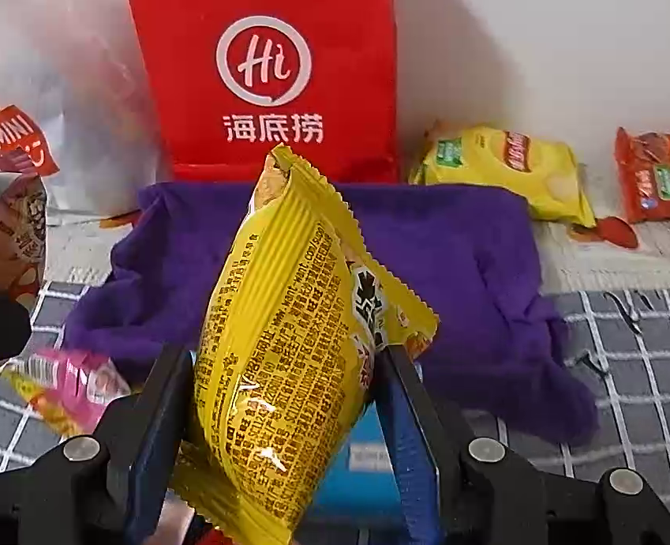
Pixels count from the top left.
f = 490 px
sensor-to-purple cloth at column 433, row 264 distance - 40.3 centimeters.
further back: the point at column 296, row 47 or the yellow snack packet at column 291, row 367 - The point at column 296, row 47.
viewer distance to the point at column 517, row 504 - 6.8 centimeters.
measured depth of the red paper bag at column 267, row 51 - 37.6 centimeters.
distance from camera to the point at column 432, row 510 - 7.4 centimeters.
